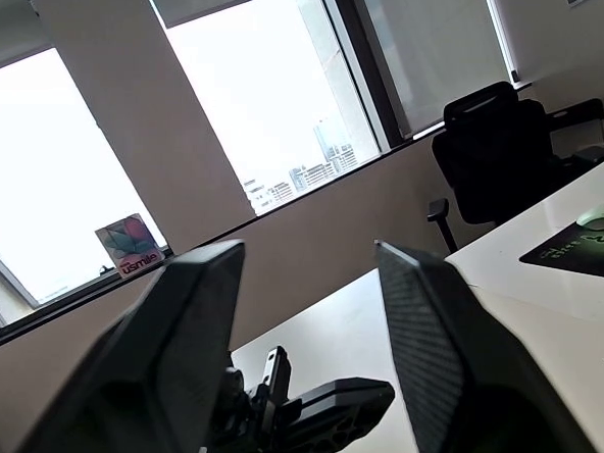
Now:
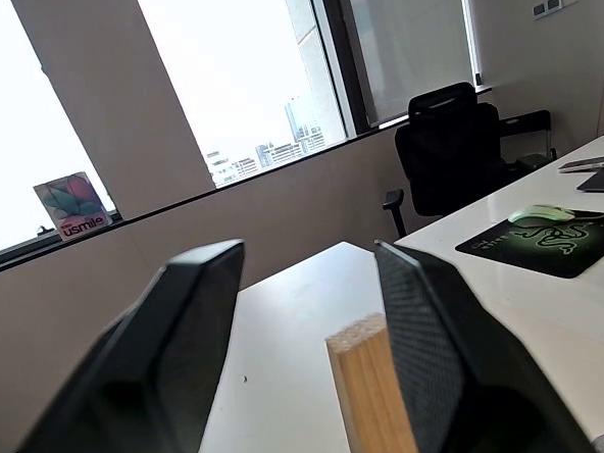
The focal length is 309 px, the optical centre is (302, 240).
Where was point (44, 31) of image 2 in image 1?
[96, 91]
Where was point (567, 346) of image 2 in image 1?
out of view
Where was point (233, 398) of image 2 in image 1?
hidden
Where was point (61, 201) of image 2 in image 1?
[119, 242]
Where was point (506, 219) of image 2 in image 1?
[574, 223]
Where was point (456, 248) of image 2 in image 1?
[520, 259]
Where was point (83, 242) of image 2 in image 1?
[139, 278]
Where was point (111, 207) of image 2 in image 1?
[163, 243]
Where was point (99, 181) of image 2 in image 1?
[151, 220]
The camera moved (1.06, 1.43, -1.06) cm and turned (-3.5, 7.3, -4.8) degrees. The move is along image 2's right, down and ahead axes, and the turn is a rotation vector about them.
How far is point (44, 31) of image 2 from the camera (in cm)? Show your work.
Match in image 1: (96, 91)
Lens distortion: small
Corrected for the turn = (96, 91) rotated by (3.5, -7.3, 4.8) degrees = (41, 29)
Parallax in x = 41 − 44 = -3 px, too small to triangulate
Depth ≈ 136.0 cm
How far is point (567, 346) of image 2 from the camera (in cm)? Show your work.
Match in image 1: out of view, so can't triangulate
Depth ≈ 39.6 cm
